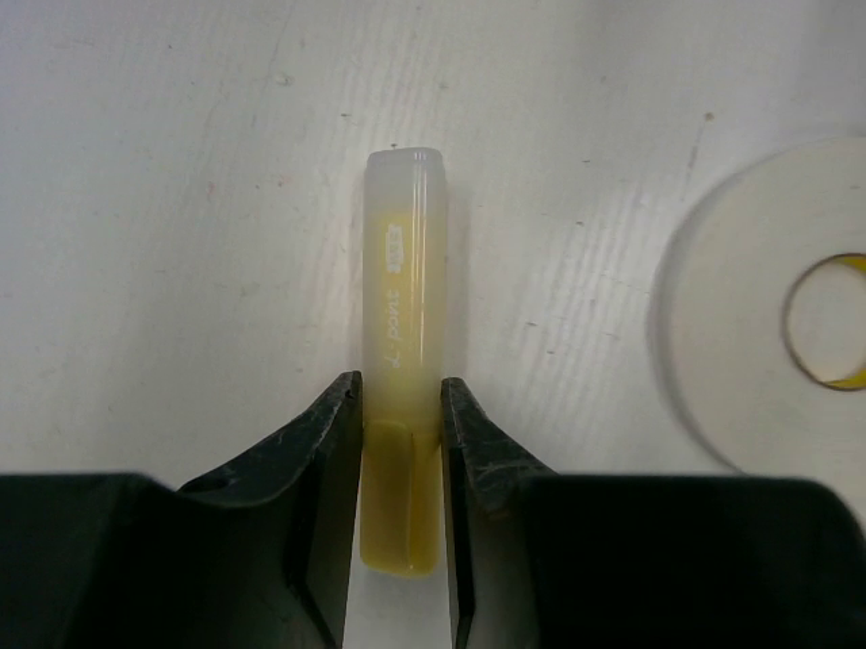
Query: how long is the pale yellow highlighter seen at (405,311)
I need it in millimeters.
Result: 116 mm
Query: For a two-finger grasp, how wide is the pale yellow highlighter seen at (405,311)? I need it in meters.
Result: 0.022 m
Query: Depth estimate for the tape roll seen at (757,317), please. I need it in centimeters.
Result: 15.8 cm
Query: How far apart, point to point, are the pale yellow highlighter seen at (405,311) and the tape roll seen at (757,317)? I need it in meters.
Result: 0.106 m
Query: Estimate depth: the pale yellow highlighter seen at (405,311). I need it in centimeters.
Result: 14.3 cm
